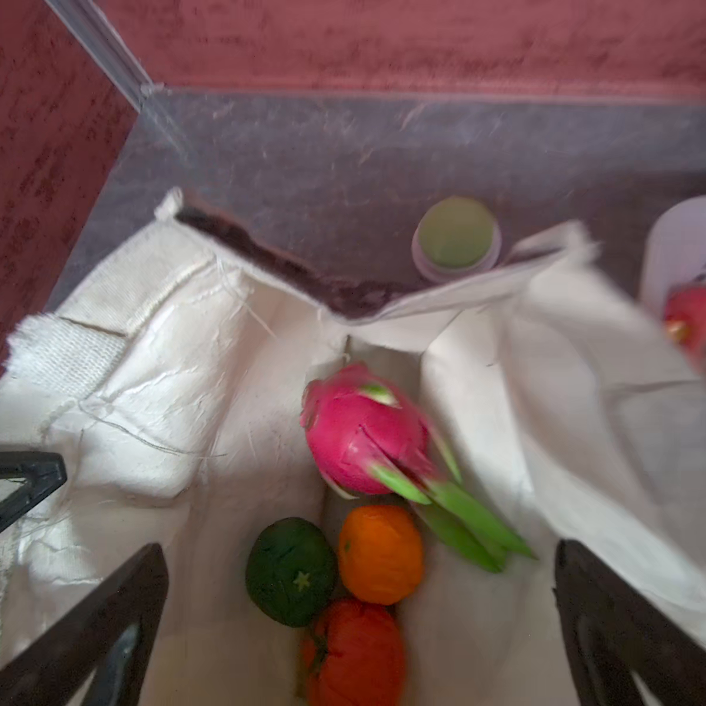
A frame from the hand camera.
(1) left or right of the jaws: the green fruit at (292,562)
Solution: left
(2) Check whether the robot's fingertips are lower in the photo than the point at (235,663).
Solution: no
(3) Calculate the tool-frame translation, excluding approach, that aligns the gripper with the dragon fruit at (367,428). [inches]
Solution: 0.5 in to the right, 3.5 in down
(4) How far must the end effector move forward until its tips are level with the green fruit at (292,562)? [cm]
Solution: 12.3 cm
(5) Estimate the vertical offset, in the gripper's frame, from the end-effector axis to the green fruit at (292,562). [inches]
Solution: 6.6 in down
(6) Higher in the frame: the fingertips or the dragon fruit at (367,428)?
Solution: the dragon fruit at (367,428)
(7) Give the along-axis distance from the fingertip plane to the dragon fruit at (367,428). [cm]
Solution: 16.2 cm
